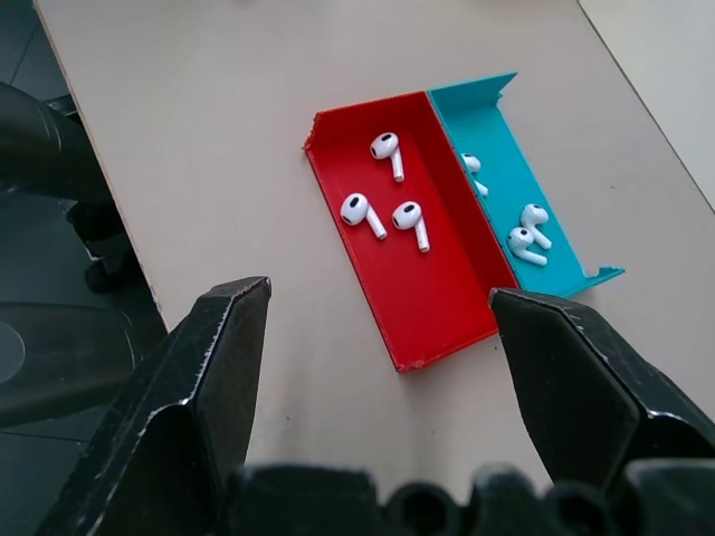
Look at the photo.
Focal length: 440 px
In cm, what is the displacement from the camera's optical center to the tiny glossy white earbud? Use the axes x right, y down, z forward.
Answer:
3.3, -3.0, 26.1
